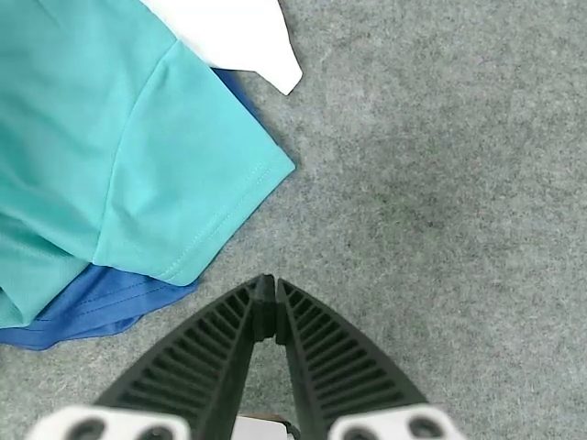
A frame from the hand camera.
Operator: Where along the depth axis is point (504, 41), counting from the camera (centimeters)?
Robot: 29.3 cm.
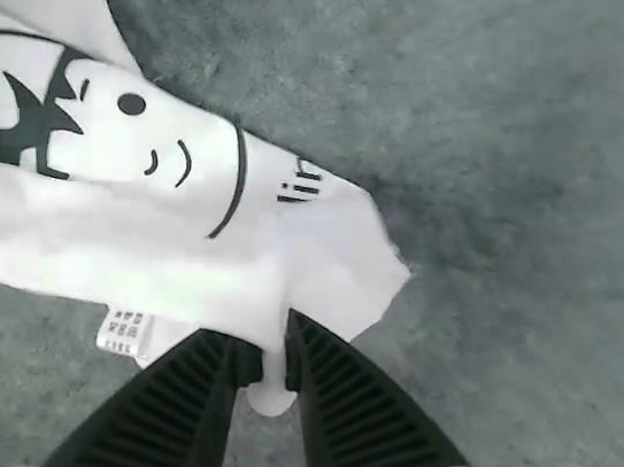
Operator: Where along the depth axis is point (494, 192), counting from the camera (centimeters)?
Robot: 26.2 cm.
